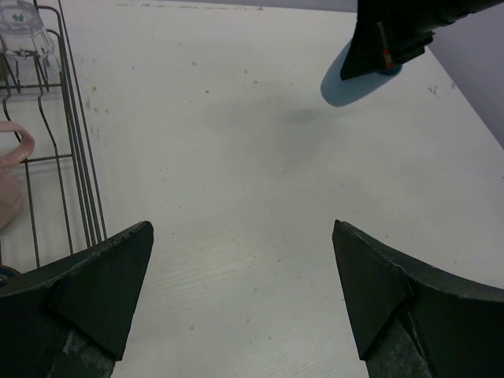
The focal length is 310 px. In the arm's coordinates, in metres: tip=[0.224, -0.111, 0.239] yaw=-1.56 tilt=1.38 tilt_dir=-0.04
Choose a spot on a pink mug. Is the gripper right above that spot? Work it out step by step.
Pink mug: pixel (11, 198)
Going straight down, the gripper lands at: (188, 313)
Error right in the picture ≈ -0.190 m
Error up in the picture ≈ 0.092 m
Picture right, in the arm's axes = (cos(yaw), sin(yaw)) = (cos(-1.56), sin(-1.56)) = (0.011, -1.000)
Picture up, in the arm's axes = (-sin(yaw), cos(yaw)) = (1.000, 0.011)
Move = error right × picture right + error up × picture up = -0.190 × (0.011, -1.000) + 0.092 × (1.000, 0.011) = (0.090, 0.191) m
Target = tip + move = (0.224, -0.111) + (0.090, 0.191) = (0.314, 0.080) m
Length of the move = √(0.090² + 0.191²) = 0.211 m
Lined up (within 0.02 m)? 0.211 ≥ 0.02, so no
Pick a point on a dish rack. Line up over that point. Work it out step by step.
Dish rack: pixel (44, 101)
Going straight down, the gripper lands at: (188, 313)
Error right in the picture ≈ -0.216 m
Error up in the picture ≈ 0.248 m
Picture right, in the arm's axes = (cos(yaw), sin(yaw)) = (cos(-1.56), sin(-1.56)) = (0.011, -1.000)
Picture up, in the arm's axes = (-sin(yaw), cos(yaw)) = (1.000, 0.011)
Move = error right × picture right + error up × picture up = -0.216 × (0.011, -1.000) + 0.248 × (1.000, 0.011) = (0.246, 0.219) m
Target = tip + move = (0.224, -0.111) + (0.246, 0.219) = (0.470, 0.108) m
Length of the move = √(0.246² + 0.219²) = 0.329 m
Lined up already (within 0.02 m)? 0.329 ≥ 0.02, so no
